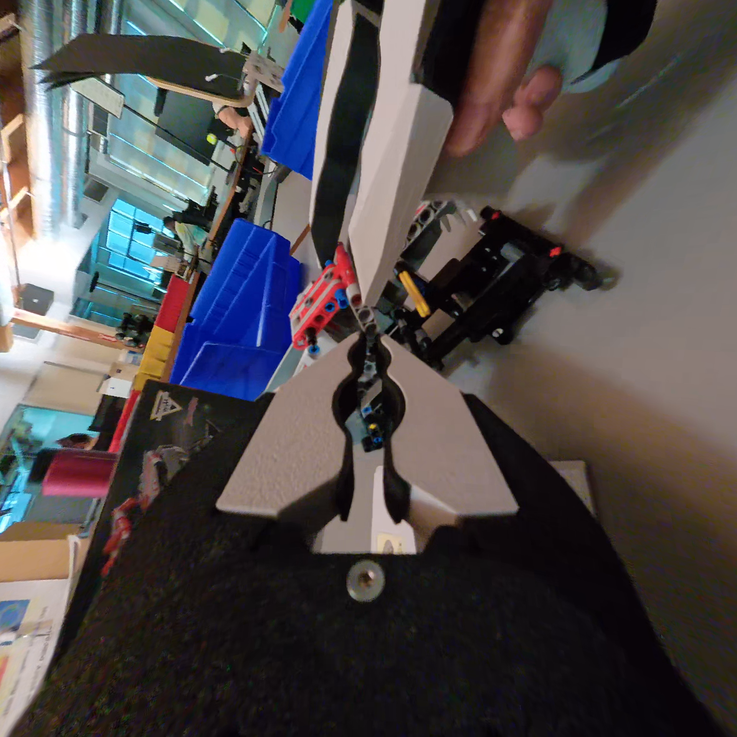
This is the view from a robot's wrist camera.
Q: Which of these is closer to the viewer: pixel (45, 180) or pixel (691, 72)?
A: Pixel (691, 72).
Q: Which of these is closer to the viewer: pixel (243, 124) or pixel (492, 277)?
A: Pixel (492, 277).
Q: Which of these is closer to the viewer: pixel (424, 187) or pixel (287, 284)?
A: Pixel (424, 187).
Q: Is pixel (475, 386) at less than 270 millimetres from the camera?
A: Yes.
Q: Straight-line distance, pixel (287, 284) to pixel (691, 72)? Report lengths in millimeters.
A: Approx. 382 millimetres.
